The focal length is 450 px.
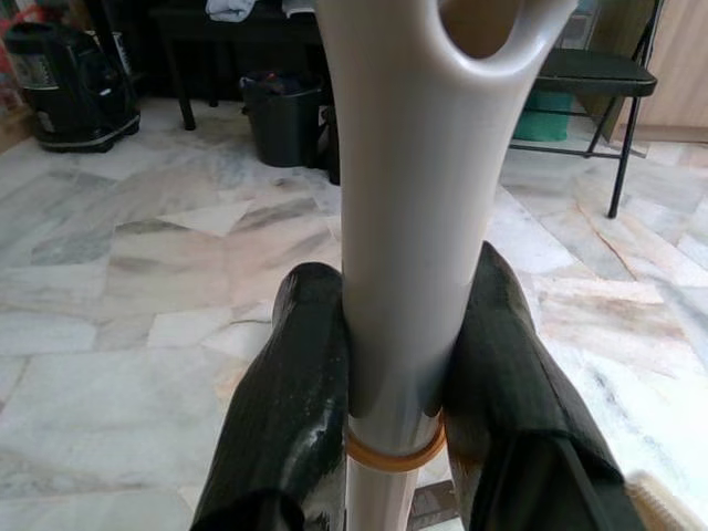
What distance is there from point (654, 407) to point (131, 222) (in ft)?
4.448

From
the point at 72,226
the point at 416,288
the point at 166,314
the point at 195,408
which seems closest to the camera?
the point at 416,288

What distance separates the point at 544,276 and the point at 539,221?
9.87 inches

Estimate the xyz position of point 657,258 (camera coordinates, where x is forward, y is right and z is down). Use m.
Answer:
(1.197, 0.799, -0.015)

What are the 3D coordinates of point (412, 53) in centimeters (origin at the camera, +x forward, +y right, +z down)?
(6.2, 0.7, -2.9)

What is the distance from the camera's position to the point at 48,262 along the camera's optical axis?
1.159 m

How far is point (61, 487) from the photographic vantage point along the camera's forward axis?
748 millimetres

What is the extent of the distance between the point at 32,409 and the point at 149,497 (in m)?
0.317

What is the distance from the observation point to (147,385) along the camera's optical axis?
2.895 ft

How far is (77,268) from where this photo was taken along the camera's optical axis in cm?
114.0

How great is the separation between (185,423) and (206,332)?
0.698 ft

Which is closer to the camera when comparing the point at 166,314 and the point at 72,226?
the point at 166,314

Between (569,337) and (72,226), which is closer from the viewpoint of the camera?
(569,337)

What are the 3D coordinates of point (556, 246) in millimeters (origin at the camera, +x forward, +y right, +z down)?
(1232, 544, -49)

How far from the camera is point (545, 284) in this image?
1.108 meters

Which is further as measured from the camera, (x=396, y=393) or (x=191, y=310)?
(x=191, y=310)

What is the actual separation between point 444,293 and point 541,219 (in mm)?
1375

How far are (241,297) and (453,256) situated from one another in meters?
1.047

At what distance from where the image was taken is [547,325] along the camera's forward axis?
1.003 m

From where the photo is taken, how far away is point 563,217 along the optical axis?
4.390ft

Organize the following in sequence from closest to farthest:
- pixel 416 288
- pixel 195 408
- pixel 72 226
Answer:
pixel 416 288 → pixel 195 408 → pixel 72 226

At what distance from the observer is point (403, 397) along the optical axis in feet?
0.252

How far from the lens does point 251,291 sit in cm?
107.8
